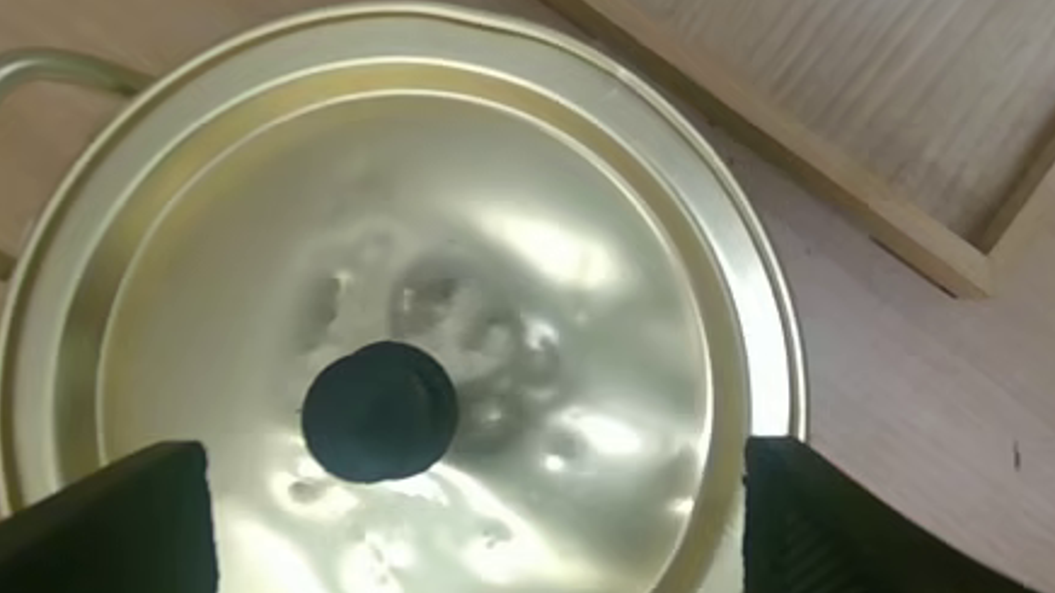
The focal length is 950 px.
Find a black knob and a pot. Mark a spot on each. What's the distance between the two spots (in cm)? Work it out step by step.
Black knob: pixel (378, 410), depth ≈ 17.0 cm
Pot: pixel (410, 257), depth ≈ 19.8 cm
Gap across the image ≈ 2.7 cm
Depth gap = 19.8 - 17.0 = 2.8 cm
Total distance = sqrt(gap across the image^2 + depth gap^2) = sqrt(2.7^2 + 2.8^2) = 3.9 cm
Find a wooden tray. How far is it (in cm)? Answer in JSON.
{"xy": [915, 10], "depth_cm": 26.5}
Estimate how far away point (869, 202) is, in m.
0.25
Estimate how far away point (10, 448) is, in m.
0.20
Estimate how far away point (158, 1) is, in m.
0.28
